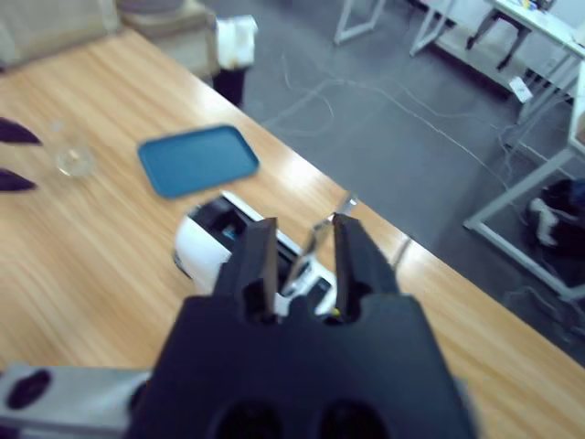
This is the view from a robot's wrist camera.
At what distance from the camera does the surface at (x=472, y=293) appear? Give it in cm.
Estimated at 60.9 cm.
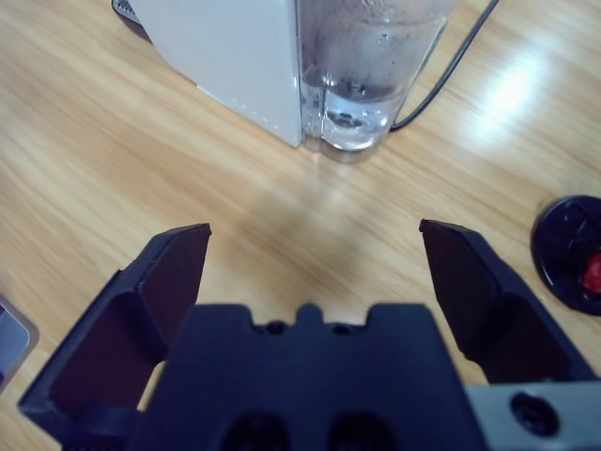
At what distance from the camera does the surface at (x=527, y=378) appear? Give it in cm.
Estimated at 6.7 cm.
